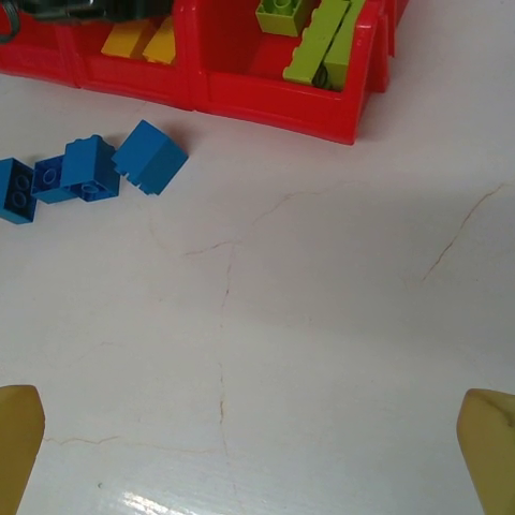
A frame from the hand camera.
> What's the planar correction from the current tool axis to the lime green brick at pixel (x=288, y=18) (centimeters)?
Right: 3 centimeters and up: 9 centimeters
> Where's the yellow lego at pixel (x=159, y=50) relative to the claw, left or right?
Left
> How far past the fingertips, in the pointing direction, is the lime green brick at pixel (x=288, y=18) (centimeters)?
Approx. 28 centimeters
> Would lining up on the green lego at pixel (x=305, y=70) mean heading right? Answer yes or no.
Yes
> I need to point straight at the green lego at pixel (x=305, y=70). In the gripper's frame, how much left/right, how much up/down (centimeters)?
Right: 4 centimeters and up: 6 centimeters
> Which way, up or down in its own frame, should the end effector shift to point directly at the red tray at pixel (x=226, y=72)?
Up
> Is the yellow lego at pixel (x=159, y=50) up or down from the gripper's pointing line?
Up
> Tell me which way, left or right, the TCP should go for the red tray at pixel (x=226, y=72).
Left
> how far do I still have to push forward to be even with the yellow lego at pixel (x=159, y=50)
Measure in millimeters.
Approx. 288 millimeters
